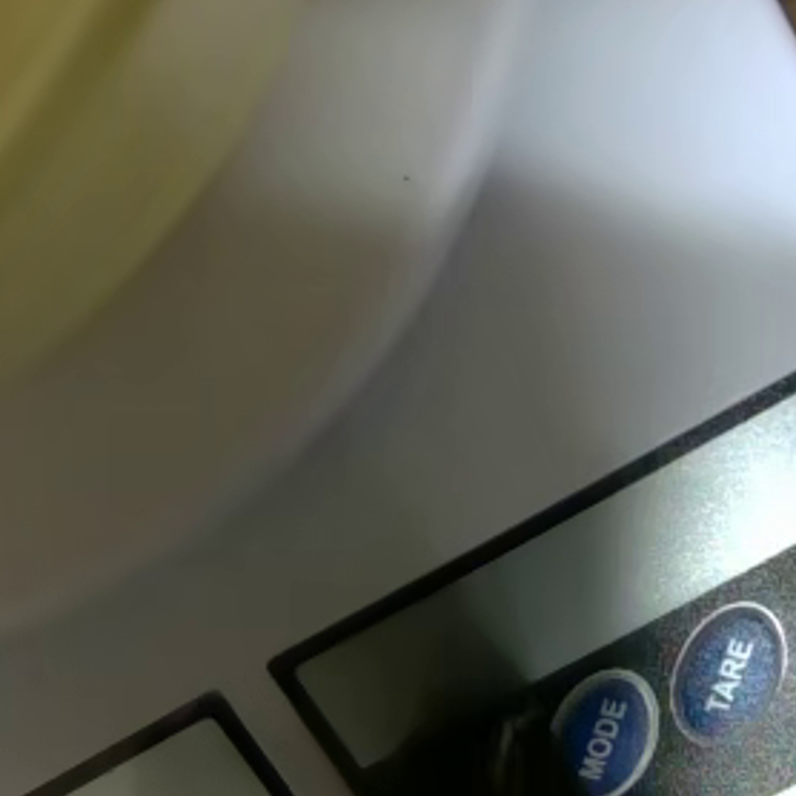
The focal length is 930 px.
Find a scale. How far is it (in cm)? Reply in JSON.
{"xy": [648, 513], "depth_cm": 8.9}
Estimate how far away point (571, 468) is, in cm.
8.9
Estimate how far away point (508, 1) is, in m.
0.079
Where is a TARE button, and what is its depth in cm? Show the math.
Position in the image: (731, 662)
Endpoints: (675, 724), (776, 623)
Apparent span = sqrt((776 - 675)^2 + (724 - 623)^2) = 143 px
Real span ≈ 1.4 cm
Depth = focal length * real span / apparent span = 930 * 1.4 / 143 = 9.1 cm
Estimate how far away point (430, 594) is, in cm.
9.0
